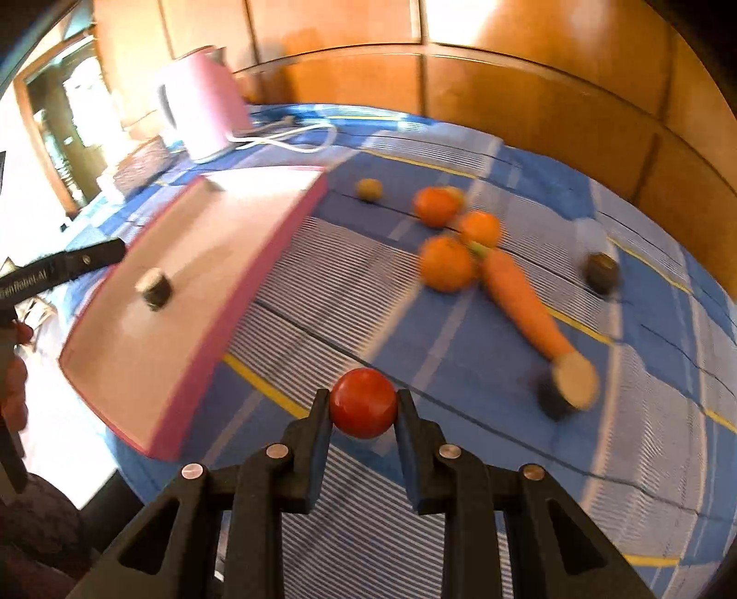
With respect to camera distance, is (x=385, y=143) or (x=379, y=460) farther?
(x=385, y=143)

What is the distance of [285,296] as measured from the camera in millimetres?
207

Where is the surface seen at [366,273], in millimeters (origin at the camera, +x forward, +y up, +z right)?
(214, 36, 3)

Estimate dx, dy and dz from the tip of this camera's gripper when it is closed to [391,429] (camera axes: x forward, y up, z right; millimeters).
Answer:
(17, -22, 15)

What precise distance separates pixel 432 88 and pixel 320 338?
0.449 metres

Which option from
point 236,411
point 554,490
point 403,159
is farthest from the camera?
point 403,159

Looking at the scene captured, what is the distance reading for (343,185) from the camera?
29.6cm

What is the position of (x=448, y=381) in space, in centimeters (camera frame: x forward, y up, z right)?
(16.2, -3.6, 5.2)

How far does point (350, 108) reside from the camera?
424mm

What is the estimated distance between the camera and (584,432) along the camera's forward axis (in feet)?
0.420

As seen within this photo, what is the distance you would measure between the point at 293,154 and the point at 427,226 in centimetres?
26.1

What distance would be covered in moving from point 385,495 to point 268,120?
27.83 inches

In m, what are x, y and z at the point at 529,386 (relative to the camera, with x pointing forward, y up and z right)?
(0.153, -0.041, 0.105)

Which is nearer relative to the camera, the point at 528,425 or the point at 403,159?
the point at 528,425

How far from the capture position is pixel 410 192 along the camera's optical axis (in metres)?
0.281

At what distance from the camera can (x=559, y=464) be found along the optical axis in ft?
0.396

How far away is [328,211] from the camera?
26.8cm

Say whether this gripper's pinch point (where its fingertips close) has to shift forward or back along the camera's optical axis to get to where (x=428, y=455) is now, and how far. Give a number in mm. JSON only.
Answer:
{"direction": "back", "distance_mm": 51}

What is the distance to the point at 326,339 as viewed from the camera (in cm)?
18.3

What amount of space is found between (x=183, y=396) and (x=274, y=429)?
0.060 m

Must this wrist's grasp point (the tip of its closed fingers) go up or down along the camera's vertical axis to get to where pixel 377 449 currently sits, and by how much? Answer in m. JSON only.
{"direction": "down", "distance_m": 0.032}

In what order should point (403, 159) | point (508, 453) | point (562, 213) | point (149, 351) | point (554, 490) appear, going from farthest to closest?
point (403, 159), point (562, 213), point (149, 351), point (508, 453), point (554, 490)

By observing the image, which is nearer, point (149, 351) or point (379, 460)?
point (379, 460)

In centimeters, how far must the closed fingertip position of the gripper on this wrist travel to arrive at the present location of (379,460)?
3.9

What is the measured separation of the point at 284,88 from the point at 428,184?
0.452 metres

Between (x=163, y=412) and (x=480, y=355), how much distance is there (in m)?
0.196

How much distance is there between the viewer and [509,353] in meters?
0.169
